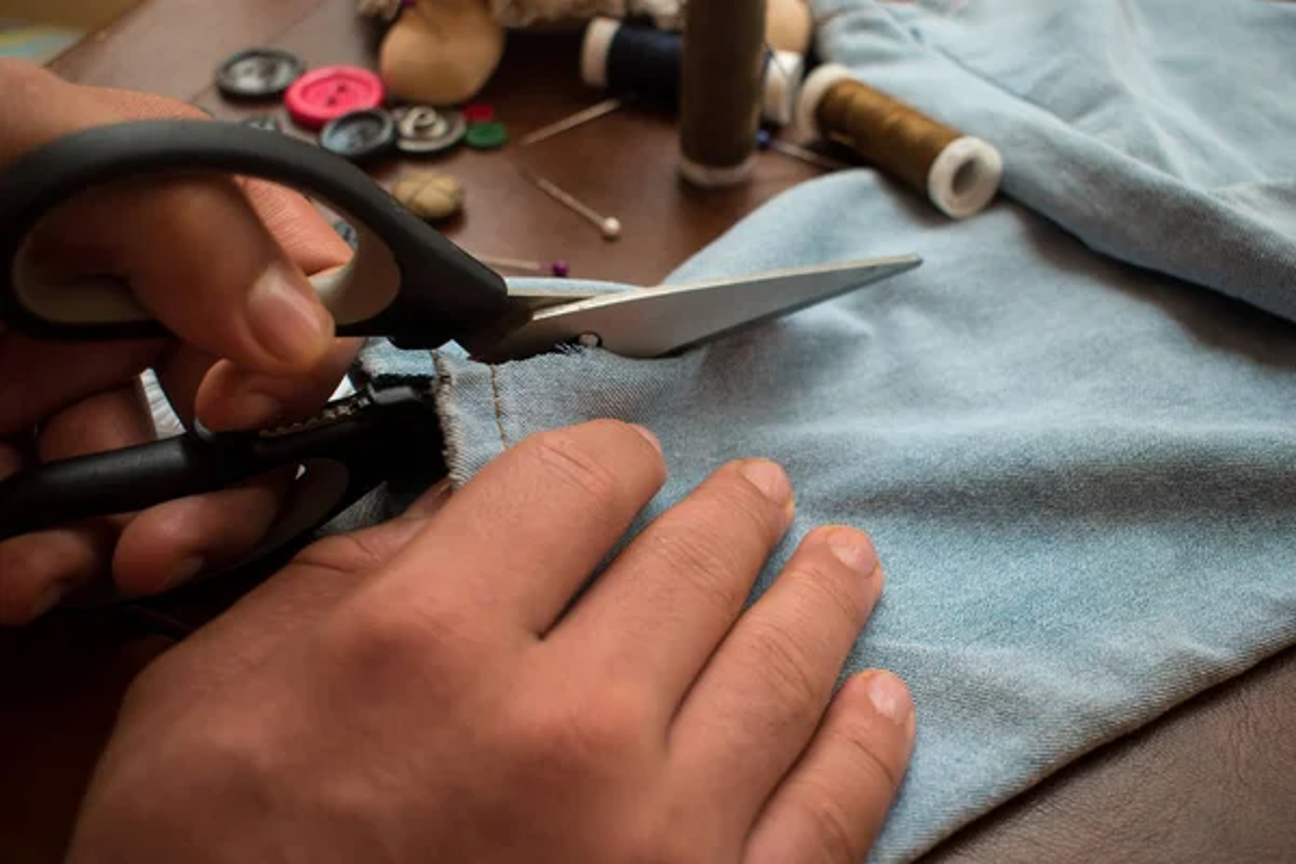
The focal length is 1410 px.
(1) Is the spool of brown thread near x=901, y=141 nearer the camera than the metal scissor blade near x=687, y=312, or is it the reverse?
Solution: metal scissor blade
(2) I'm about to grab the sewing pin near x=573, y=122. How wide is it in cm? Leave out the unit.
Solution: 0.3
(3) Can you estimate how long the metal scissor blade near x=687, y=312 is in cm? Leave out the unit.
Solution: 9.4
